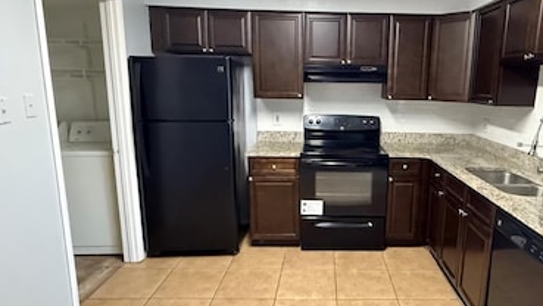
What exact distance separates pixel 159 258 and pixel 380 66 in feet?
8.68

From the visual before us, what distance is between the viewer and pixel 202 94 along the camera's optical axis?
10.2 ft

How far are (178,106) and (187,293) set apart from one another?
1.45m

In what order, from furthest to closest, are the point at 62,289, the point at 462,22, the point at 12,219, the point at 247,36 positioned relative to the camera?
the point at 247,36
the point at 462,22
the point at 62,289
the point at 12,219

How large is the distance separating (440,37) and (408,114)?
0.82m

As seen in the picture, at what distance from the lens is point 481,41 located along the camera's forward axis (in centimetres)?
270

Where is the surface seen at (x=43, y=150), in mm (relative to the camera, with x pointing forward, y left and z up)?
(2290, 1223, 11)

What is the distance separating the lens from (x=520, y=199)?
5.80ft

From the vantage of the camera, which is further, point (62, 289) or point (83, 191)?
point (83, 191)

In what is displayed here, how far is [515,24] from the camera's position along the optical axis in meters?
2.22

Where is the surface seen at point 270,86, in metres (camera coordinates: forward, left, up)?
(3.46, -0.02, 0.63)

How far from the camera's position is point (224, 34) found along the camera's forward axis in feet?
11.4

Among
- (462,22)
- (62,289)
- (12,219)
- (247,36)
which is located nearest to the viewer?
(12,219)

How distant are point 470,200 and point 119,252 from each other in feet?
9.78

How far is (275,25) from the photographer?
3.38 meters

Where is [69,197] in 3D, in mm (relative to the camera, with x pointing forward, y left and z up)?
(3418, 1633, -380)

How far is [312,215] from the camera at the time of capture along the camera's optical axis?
10.8 ft

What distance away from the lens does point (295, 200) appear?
3334 millimetres

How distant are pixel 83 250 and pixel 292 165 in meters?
1.98

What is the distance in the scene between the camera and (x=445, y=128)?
3.53 metres

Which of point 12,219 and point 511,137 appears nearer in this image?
point 12,219

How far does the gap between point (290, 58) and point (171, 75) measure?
1.04 metres

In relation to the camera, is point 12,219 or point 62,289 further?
point 62,289
